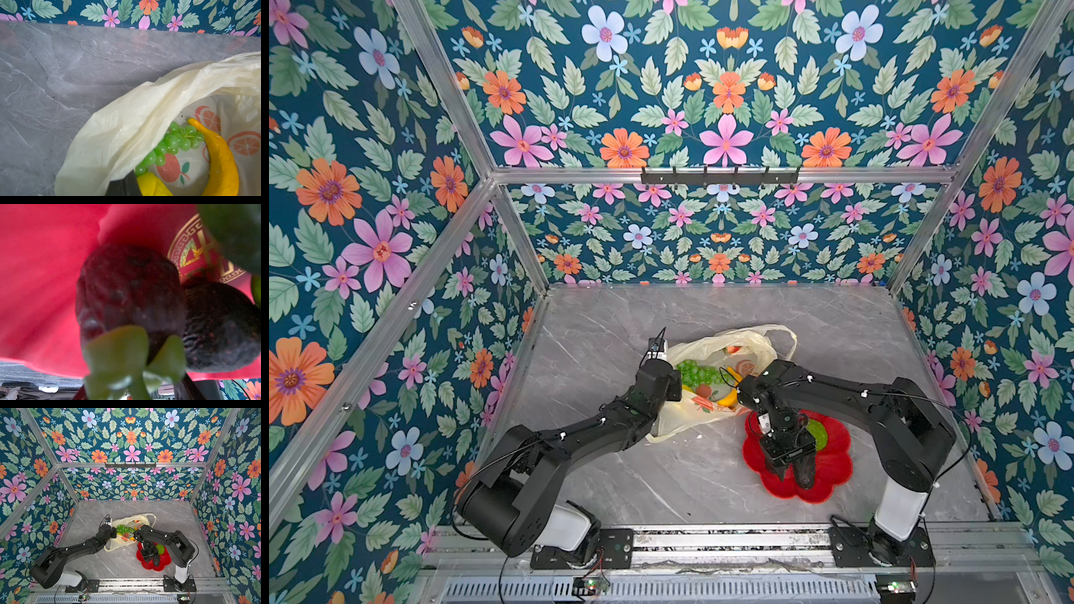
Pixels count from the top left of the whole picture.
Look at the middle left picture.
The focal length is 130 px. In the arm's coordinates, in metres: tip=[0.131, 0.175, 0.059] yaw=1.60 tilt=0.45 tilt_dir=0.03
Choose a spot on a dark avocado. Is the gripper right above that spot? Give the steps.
Dark avocado: at (223, 328)
Going straight down, the gripper lands at: (135, 310)
Gap right in the image ≈ 0.044 m
Gap up in the image ≈ 0.044 m (measured parallel to the ground, though from here the point appears below the landing spot)
Image right, in the arm's axes = (cos(yaw), sin(yaw)) = (cos(1.60), sin(1.60)) = (-0.029, 1.000)
Image up, in the arm's axes = (-sin(yaw), cos(yaw)) = (-1.000, -0.029)
Move = gap right × image right + gap up × image up = 0.044 × (-0.029, 1.000) + 0.044 × (-1.000, -0.029) = (-0.045, 0.043) m
Goal = tip + move = (0.131, 0.175) + (-0.045, 0.043) = (0.086, 0.218) m
Length of the move = √((-0.045)² + 0.043²) = 0.062 m
Lined up (within 0.02 m)? 0.062 ≥ 0.02, so no
